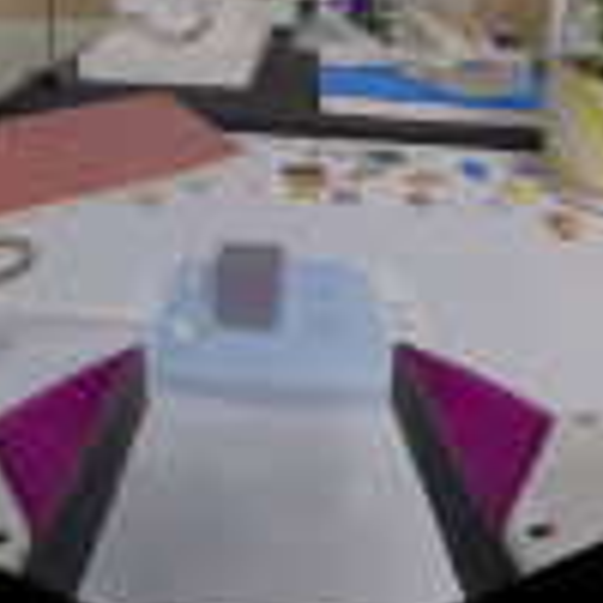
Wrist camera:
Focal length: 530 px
Quick one: depth of the point at [244, 400]? Roughly is fine.
=> 13 inches
Give me the range from the camera to the point at [135, 81]. Roughly is fine.
=> 35 inches
Tell me the distance between the camera and the point at [15, 262]. Roughly is fine.
=> 16 inches
Tell me the distance between the point at [244, 400] and the point at [15, 262]. Roughly is fine.
=> 9 inches
Based on this photo, what's the distance between the point at [9, 165] and the point at [298, 437]? Roughly is fine.
=> 18 inches
